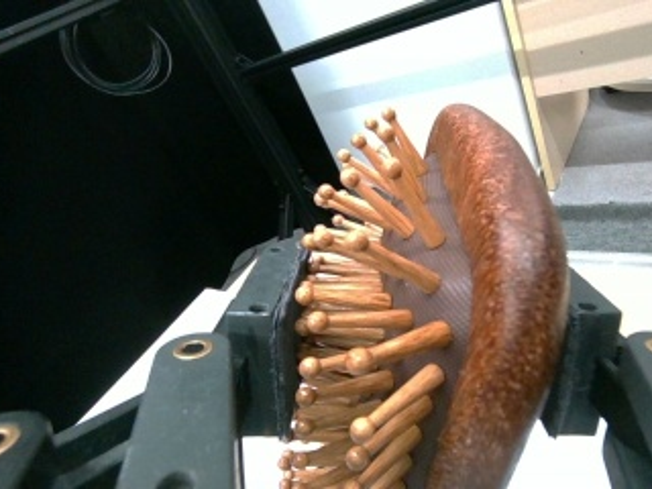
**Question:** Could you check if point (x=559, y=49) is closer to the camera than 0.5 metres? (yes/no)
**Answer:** No.

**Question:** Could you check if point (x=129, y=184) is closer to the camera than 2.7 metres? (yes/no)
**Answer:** Yes.

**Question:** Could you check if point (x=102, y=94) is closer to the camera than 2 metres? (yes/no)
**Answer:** Yes.

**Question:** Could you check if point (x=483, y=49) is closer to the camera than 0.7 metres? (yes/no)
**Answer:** No.

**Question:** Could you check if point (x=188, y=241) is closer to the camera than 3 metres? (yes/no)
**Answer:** Yes.

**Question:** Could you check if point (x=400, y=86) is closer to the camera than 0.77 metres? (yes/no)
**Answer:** No.

